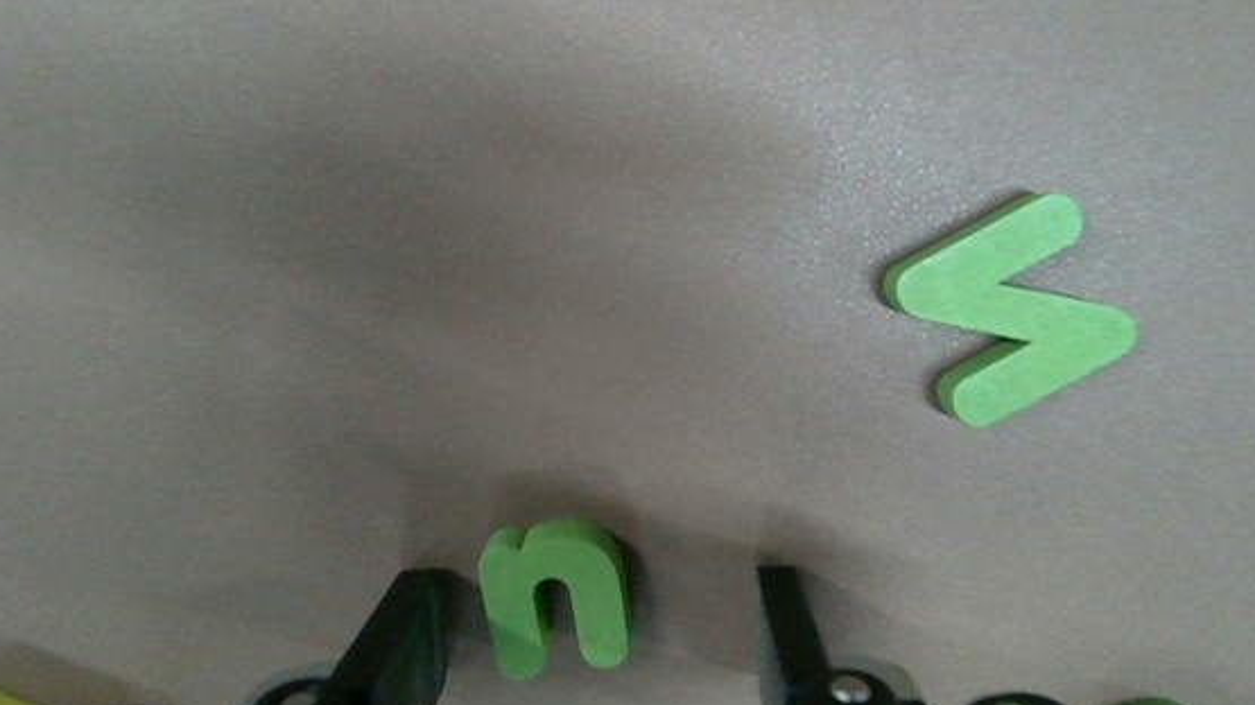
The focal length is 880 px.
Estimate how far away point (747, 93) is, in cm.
14.1
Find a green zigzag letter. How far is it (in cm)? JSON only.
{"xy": [1014, 308], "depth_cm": 13.9}
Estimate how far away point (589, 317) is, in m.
0.145
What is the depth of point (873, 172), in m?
0.142
